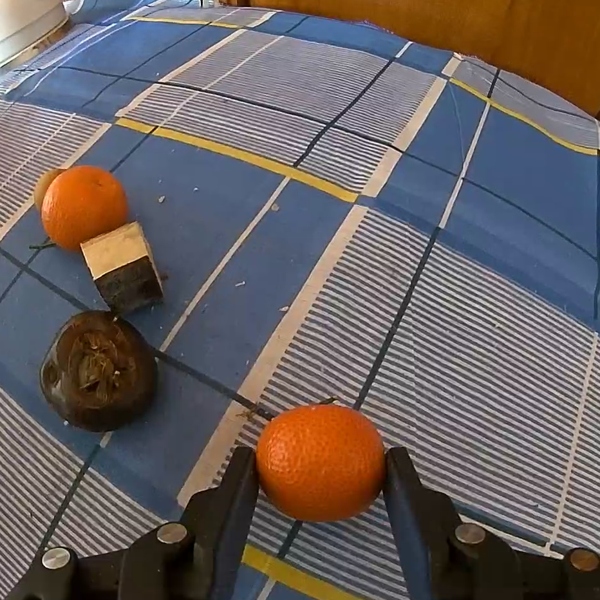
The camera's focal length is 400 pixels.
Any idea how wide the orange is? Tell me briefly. The orange is approximately 36 millimetres in width.
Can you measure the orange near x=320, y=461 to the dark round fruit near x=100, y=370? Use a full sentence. A string stretched from the orange to the dark round fruit would measure 80 millimetres.
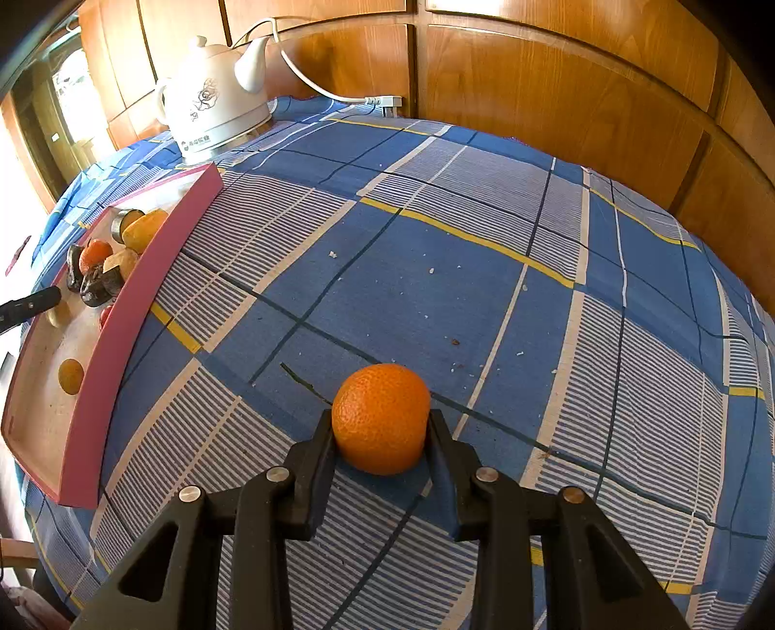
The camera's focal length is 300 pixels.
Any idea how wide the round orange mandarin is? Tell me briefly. The round orange mandarin is approximately 35 millimetres in width.
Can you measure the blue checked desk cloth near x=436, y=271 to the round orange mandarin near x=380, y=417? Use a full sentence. A string stretched from the blue checked desk cloth to the round orange mandarin would measure 106 millimetres.
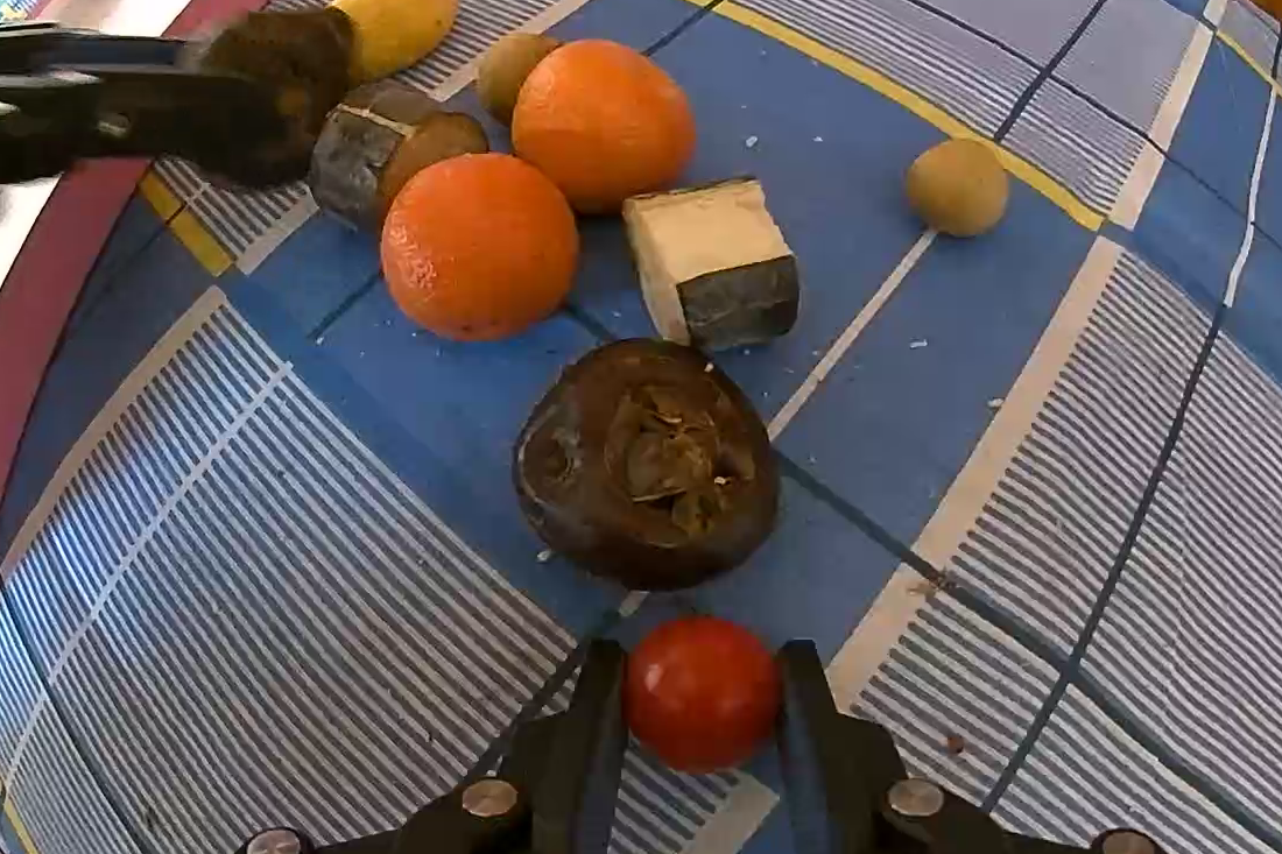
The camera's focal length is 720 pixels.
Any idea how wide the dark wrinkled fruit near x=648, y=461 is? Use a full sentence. The dark wrinkled fruit near x=648, y=461 is approximately 46 millimetres in width.
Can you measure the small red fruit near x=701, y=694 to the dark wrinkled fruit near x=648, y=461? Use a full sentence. A string stretched from the small red fruit near x=701, y=694 to the dark wrinkled fruit near x=648, y=461 would measure 39 millimetres.
